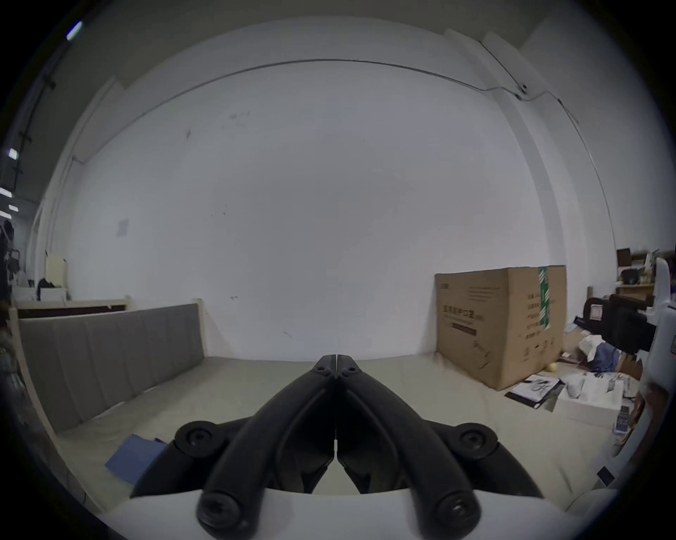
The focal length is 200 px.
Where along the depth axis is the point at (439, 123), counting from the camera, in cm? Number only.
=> 127.2
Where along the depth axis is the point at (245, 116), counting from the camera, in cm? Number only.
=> 122.4
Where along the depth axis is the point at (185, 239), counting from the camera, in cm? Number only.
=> 114.0
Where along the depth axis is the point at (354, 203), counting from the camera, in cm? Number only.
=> 119.6
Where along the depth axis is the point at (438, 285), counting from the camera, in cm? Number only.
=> 114.7
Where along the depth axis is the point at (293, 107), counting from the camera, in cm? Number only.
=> 123.9
